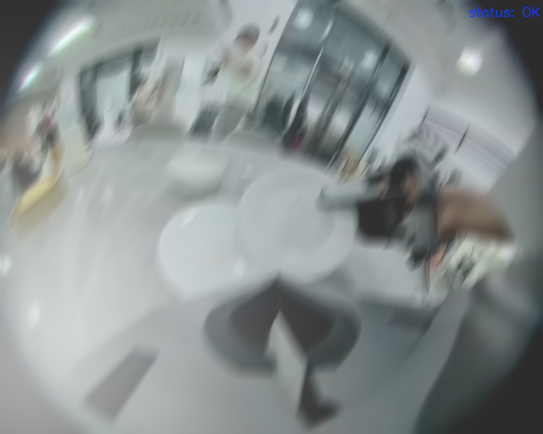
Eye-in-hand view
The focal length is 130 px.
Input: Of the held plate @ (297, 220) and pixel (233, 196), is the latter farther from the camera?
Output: Yes.
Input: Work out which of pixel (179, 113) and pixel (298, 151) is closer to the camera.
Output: Pixel (179, 113).
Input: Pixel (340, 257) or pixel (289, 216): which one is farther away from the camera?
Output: Pixel (289, 216).
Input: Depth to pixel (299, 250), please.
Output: Roughly 144 mm.
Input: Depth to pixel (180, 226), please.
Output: Roughly 146 mm.
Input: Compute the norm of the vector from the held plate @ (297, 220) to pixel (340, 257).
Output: Roughly 66 mm.
